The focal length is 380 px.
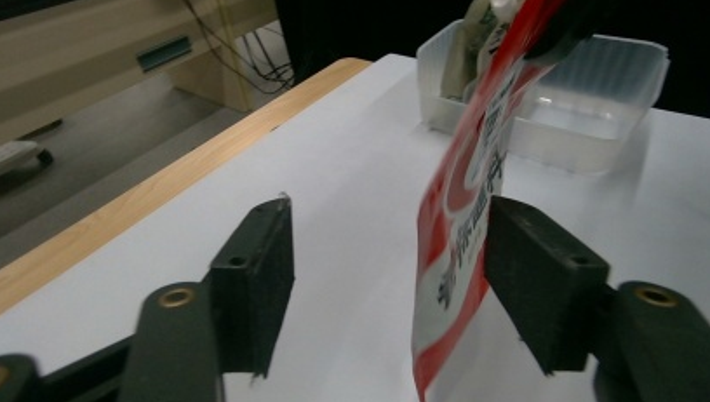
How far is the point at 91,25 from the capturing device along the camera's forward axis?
3.771 feet

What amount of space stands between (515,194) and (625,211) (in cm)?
9.7

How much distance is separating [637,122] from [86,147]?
74.56 inches

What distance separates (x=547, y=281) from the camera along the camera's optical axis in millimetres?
76

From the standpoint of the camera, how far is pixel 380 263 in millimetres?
327

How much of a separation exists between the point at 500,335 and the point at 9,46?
4.556ft

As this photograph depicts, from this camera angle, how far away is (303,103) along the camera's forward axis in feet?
1.899

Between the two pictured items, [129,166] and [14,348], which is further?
[129,166]

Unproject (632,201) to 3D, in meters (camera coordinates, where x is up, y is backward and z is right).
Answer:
(0.000, -0.361, 0.265)

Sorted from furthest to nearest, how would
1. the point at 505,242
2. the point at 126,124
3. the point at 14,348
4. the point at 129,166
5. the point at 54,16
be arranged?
the point at 126,124 → the point at 129,166 → the point at 54,16 → the point at 14,348 → the point at 505,242

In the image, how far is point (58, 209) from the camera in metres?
1.324

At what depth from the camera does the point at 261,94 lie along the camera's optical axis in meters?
1.745

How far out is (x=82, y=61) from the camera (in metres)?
1.165

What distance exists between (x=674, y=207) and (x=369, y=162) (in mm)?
295

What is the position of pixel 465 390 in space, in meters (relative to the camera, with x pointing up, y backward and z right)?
(-0.125, -0.247, 0.073)

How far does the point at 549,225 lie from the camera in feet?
0.283

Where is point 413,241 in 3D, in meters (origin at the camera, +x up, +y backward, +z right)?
(-0.036, -0.343, 0.053)

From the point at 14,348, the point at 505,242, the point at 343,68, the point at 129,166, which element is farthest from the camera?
the point at 129,166

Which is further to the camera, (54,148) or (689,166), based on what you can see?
(54,148)

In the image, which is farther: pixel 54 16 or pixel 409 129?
pixel 54 16

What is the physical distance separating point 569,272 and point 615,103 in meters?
0.497

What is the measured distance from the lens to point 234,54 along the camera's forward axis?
1.550 meters

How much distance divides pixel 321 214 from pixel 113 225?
234mm
